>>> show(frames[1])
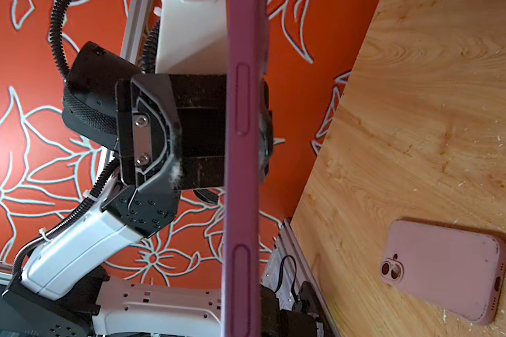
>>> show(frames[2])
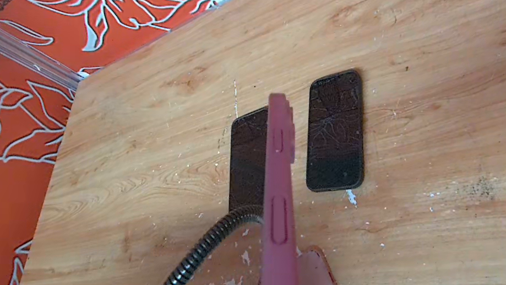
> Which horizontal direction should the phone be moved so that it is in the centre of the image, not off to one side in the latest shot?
left
